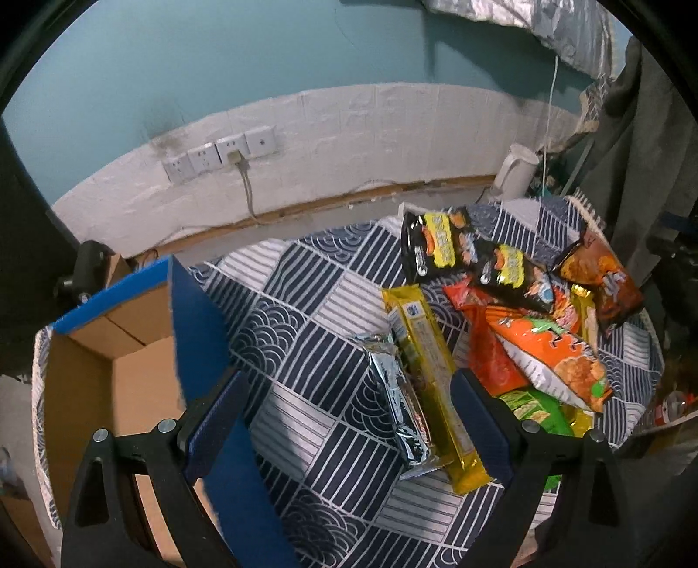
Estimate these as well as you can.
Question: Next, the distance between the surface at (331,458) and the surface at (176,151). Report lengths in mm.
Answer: 777 mm.

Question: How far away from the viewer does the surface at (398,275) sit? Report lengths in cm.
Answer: 30 cm.

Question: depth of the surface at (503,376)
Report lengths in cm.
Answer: 22 cm.

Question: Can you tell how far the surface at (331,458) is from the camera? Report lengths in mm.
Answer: 201 mm.

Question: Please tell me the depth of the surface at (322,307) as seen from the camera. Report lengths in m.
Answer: 0.28 m.

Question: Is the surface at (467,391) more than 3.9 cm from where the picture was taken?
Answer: Yes.

